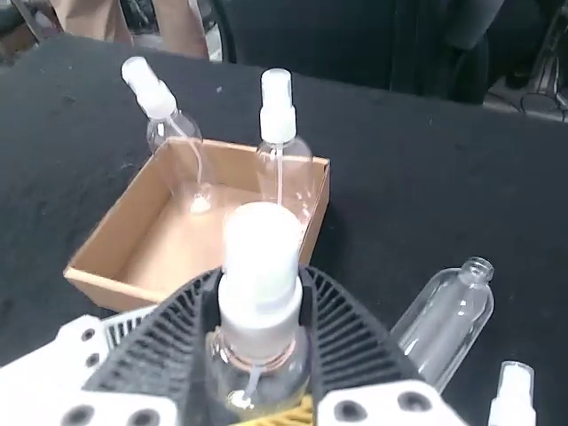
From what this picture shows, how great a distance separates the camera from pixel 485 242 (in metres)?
0.297

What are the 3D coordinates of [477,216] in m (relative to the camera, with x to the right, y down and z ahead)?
(0.153, 0.005, 0.311)

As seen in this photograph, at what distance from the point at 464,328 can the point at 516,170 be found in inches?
6.04

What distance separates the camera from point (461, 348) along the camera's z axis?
0.247 m

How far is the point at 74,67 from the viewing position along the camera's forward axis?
49.6 cm

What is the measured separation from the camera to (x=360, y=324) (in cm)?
9.8

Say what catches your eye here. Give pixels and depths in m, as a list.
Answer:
- cardboard box [106, 265]: 0.307 m
- open-necked bottle [448, 310]: 0.250 m

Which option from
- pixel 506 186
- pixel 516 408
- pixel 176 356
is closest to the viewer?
pixel 176 356

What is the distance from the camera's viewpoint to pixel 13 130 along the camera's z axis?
1.451 ft

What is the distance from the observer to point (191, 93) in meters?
0.438

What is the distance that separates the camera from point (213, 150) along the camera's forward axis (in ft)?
1.112

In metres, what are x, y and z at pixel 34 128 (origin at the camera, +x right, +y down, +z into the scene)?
(-0.267, -0.089, 0.440)

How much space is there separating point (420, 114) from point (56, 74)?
1.396ft

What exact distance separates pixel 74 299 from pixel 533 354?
32.3 cm

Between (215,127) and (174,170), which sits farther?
(215,127)

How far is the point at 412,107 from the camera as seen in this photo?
0.384m

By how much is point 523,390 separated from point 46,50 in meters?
0.619

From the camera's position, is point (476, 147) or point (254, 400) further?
point (476, 147)
